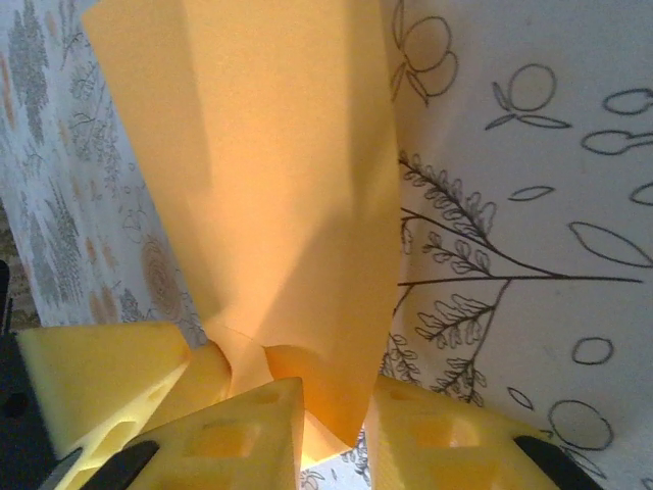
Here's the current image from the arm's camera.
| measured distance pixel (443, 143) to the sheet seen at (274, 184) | 4 centimetres |
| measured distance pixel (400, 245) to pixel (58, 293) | 44 centimetres |
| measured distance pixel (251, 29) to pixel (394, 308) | 7 centimetres |
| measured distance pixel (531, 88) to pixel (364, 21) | 3 centimetres |
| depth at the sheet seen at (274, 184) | 9 centimetres |
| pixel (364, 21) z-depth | 7 centimetres |
